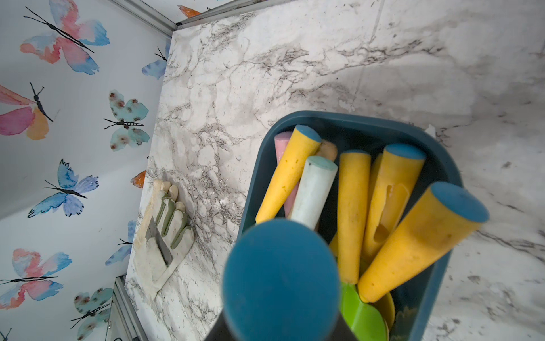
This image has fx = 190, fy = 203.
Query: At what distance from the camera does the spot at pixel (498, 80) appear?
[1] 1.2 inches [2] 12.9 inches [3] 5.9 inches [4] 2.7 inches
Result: 3
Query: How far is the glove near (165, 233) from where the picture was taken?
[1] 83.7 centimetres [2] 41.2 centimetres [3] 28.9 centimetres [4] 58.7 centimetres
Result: 2
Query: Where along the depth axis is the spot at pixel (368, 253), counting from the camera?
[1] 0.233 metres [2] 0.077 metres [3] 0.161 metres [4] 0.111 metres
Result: 3
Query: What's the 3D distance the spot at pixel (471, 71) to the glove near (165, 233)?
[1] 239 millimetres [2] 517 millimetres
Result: 2
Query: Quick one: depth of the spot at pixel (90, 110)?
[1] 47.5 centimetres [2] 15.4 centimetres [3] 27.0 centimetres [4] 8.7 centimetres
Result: 1
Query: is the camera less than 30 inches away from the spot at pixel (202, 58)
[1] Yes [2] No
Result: 1
